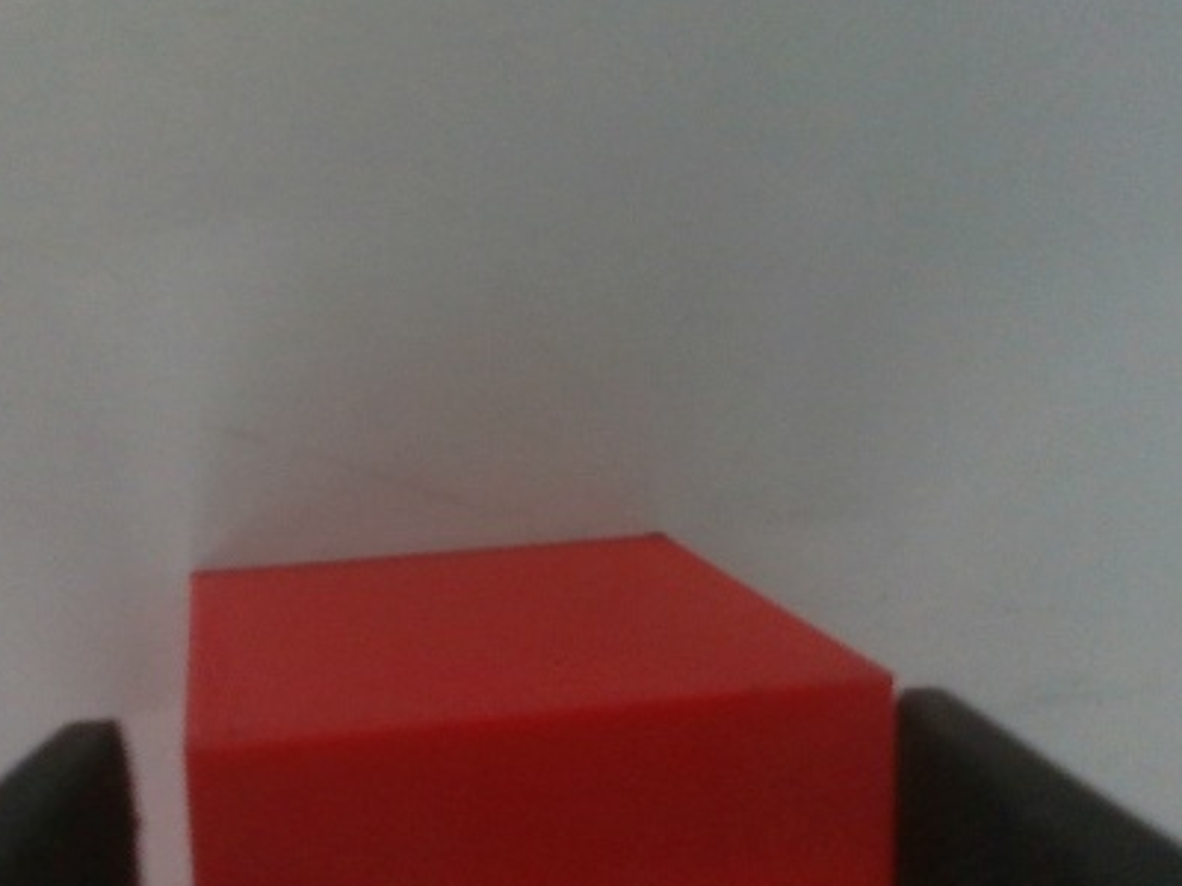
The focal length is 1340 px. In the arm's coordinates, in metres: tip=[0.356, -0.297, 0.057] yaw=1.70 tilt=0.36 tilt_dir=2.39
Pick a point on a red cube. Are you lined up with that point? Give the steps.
Red cube: at (536, 766)
Spot straight below the gripper: (522, 818)
Error right in the picture ~ -0.005 m
Error up in the picture ~ 0.013 m
Picture right, in the arm's axes = (cos(yaw), sin(yaw)) = (cos(1.70), sin(1.70)) = (-0.129, 0.992)
Picture up, in the arm's axes = (-sin(yaw), cos(yaw)) = (-0.992, -0.129)
Move = error right * picture right + error up * picture up = -0.005 * (-0.129, 0.992) + 0.013 * (-0.992, -0.129) = (-0.012, -0.007) m
Target = tip + move = (0.356, -0.297) + (-0.012, -0.007) = (0.344, -0.304) m
Length of the move = sqrt((-0.012)**2 + (-0.007)**2) = 0.014 m
Lined up (within 0.02 m)? 0.014 < 0.02, so yes
